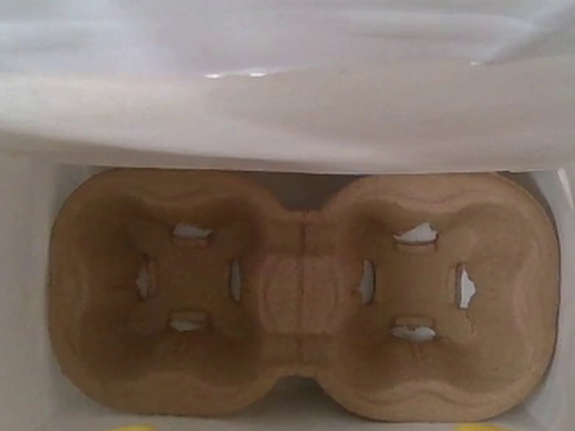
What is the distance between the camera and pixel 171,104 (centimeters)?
approx. 11.7 cm

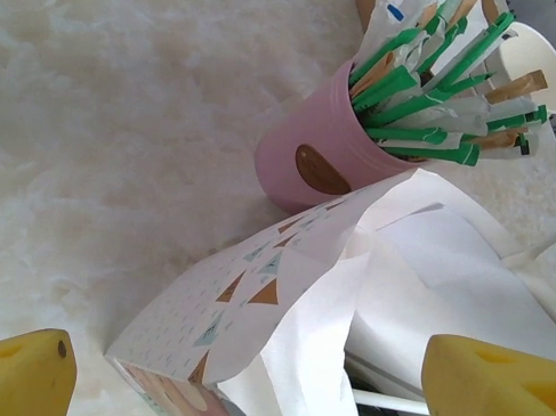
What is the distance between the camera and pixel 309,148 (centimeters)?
approx. 37.5 cm

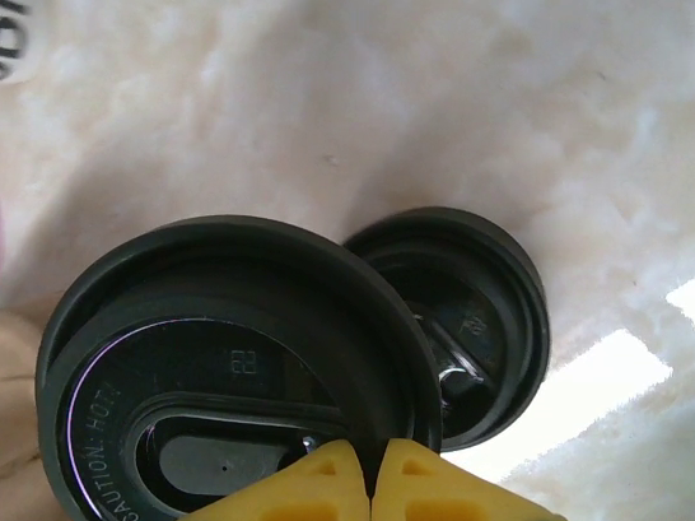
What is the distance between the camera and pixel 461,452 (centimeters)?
approx. 21.4 cm

